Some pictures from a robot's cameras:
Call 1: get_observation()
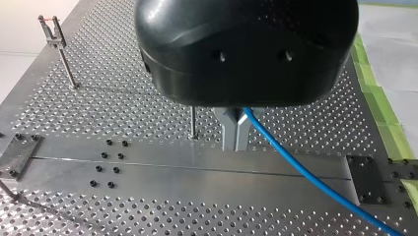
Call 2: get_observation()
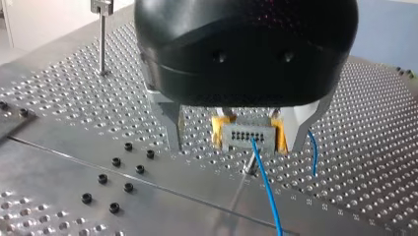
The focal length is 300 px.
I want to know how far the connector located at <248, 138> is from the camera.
24.8 cm
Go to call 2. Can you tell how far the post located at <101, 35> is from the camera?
47.3 cm
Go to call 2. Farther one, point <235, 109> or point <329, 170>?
Point <235, 109>
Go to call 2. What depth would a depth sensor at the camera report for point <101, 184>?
32.7 cm
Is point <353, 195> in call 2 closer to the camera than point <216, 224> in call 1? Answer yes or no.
Yes
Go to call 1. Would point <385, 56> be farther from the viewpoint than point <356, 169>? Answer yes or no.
Yes
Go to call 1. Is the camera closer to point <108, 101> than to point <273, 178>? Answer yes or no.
No
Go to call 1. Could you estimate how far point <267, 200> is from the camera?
50.0 cm
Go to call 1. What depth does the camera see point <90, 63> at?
73.3 cm
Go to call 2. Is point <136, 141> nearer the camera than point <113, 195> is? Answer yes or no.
No
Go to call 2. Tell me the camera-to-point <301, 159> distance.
43.8 cm
